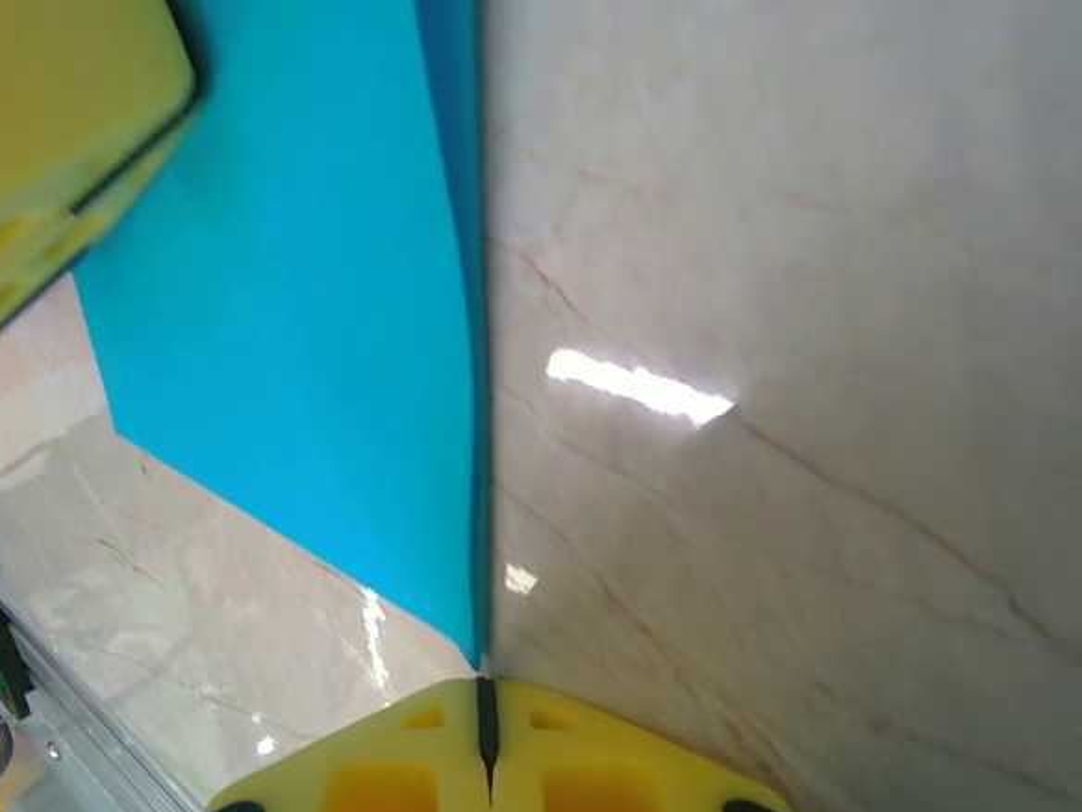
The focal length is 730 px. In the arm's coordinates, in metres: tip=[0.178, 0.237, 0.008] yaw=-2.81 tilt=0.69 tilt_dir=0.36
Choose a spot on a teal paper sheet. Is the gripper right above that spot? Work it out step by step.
Teal paper sheet: pixel (286, 306)
Going straight down, the gripper lands at: (503, 711)
Gap right in the picture ≈ -0.032 m
Gap up in the picture ≈ 0.049 m
Picture right, in the arm's axes = (cos(yaw), sin(yaw)) = (cos(-2.81), sin(-2.81)) = (-0.946, -0.326)
Picture up, in the arm's axes = (-sin(yaw), cos(yaw)) = (0.326, -0.946)
Move = gap right × picture right + gap up × picture up = -0.032 × (-0.946, -0.326) + 0.049 × (0.326, -0.946) = (0.046, -0.036) m
New position = tip + move = (0.178, 0.237) + (0.046, -0.036) = (0.224, 0.201) m
Distance to move = √(0.046² + (-0.036)²) = 0.058 m
Lined up (within 0.02 m)? 0.058 ≥ 0.02, so no
